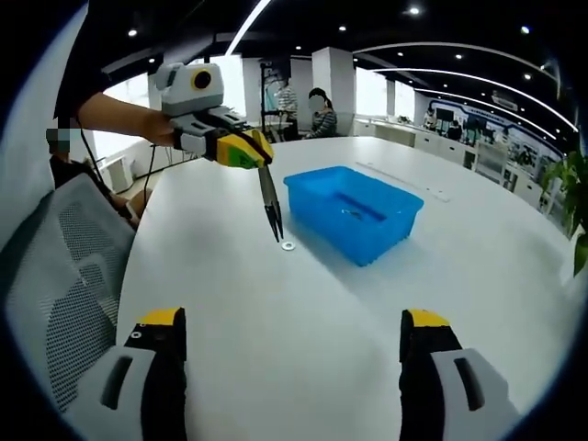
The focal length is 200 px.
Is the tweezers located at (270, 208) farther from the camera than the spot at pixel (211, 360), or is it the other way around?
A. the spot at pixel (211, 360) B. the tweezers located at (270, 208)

B. the tweezers located at (270, 208)

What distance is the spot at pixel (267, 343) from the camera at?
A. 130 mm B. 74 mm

A. 130 mm

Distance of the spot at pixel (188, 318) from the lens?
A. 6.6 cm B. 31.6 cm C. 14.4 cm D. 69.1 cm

C. 14.4 cm

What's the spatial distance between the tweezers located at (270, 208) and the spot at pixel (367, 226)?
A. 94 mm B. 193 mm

A. 94 mm

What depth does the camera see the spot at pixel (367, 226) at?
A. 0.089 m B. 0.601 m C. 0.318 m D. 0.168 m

D. 0.168 m

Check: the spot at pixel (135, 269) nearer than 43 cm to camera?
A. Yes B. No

A. Yes

